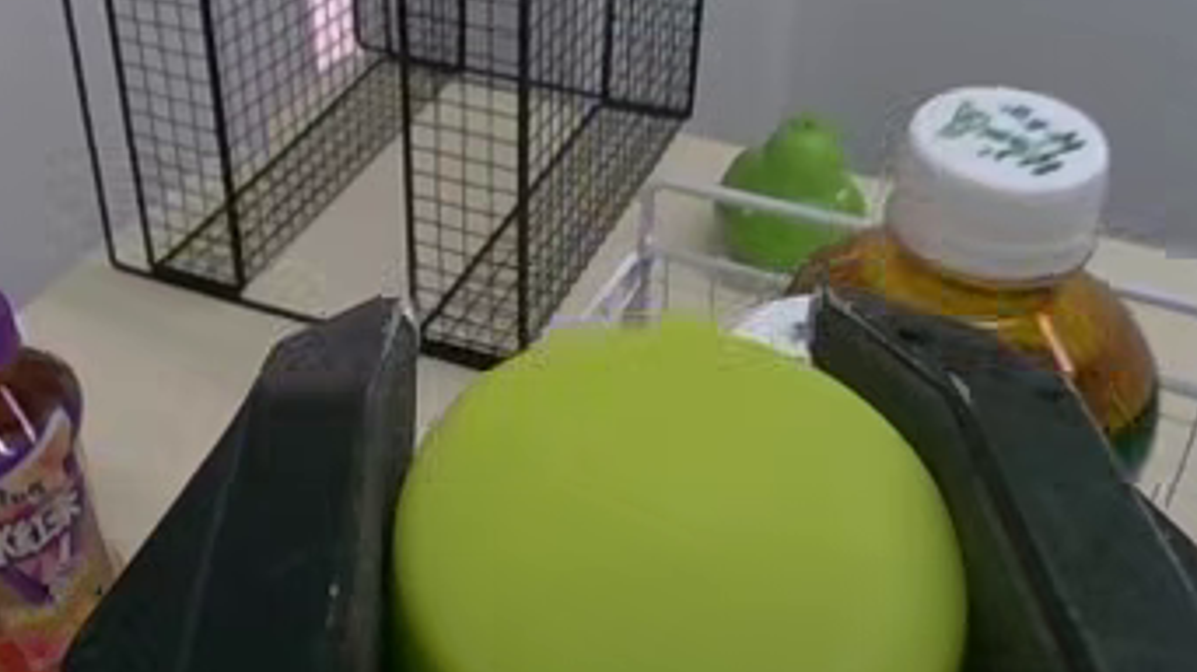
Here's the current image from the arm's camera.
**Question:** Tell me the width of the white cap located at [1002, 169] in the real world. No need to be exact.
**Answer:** roughly 3 centimetres

